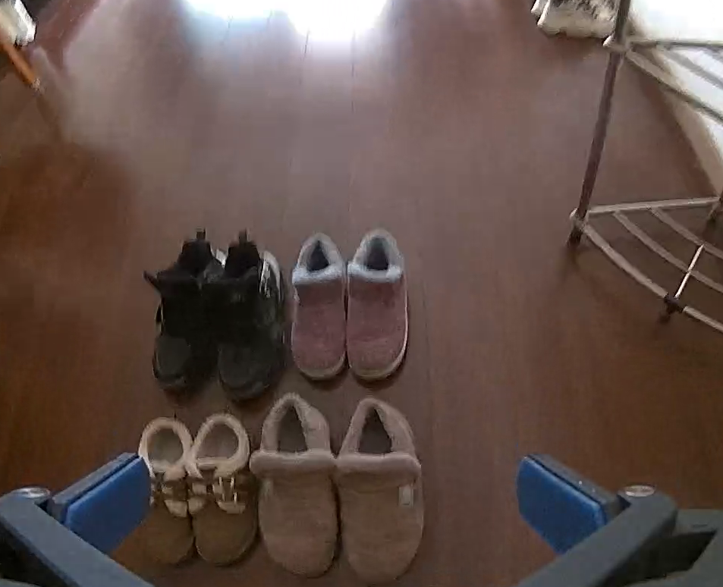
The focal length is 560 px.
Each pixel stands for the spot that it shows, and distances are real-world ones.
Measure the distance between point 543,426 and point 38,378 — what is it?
101.2cm

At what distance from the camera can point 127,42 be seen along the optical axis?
1.808 metres

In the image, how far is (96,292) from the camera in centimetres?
115.7

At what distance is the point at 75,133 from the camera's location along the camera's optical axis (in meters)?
1.516

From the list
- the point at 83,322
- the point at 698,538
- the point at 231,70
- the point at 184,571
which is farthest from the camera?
the point at 231,70

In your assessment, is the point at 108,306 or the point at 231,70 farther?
the point at 231,70

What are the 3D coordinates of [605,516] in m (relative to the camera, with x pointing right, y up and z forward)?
(0.042, -0.037, 0.083)

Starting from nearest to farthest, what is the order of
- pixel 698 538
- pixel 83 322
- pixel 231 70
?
pixel 698 538, pixel 83 322, pixel 231 70

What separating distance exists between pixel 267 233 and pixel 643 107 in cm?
103.8

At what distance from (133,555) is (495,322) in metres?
0.767

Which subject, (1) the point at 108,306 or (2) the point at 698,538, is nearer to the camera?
(2) the point at 698,538

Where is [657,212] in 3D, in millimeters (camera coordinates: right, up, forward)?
(640, 179, 1087)

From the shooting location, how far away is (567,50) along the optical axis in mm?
1478

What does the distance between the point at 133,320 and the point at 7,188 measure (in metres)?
0.767

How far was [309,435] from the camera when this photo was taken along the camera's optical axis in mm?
833

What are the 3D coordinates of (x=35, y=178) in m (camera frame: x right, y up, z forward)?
(-0.953, 0.349, 1.428)

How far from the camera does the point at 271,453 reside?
0.784 m

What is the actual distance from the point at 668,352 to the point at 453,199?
1.797 ft

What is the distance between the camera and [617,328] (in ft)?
3.199

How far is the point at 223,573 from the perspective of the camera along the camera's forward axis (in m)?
0.801

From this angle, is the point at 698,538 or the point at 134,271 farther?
the point at 134,271

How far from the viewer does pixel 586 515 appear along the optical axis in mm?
88

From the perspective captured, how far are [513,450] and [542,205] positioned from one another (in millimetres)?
542
